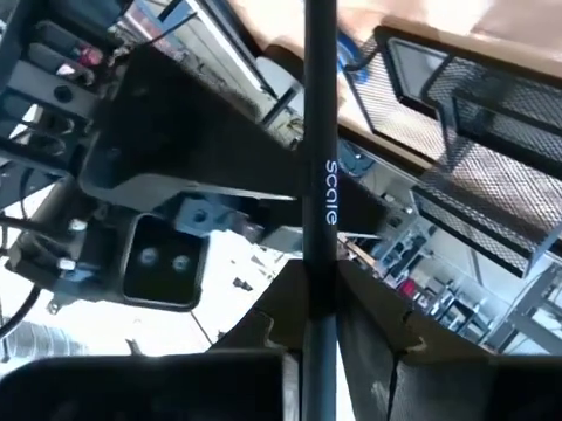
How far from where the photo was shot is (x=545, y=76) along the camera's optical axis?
25.7 cm

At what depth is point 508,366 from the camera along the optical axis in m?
0.03

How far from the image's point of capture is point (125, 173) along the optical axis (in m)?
0.14

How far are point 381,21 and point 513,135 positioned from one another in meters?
0.16

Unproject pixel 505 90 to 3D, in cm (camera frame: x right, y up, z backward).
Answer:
(17.6, 9.4, -29.0)

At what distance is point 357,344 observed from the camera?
77mm

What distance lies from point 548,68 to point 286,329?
0.940 ft

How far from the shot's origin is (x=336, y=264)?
100 millimetres

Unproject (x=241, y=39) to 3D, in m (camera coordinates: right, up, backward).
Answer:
(-0.065, 0.287, -0.638)

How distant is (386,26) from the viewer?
34.8 centimetres

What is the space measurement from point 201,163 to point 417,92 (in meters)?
0.34

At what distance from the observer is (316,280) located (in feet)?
0.29

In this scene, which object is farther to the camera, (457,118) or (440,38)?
(457,118)

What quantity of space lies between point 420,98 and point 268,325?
1.300 ft

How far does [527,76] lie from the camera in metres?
0.26

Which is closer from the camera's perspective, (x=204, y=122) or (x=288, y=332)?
(x=288, y=332)

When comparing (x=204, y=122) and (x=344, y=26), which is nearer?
(x=204, y=122)
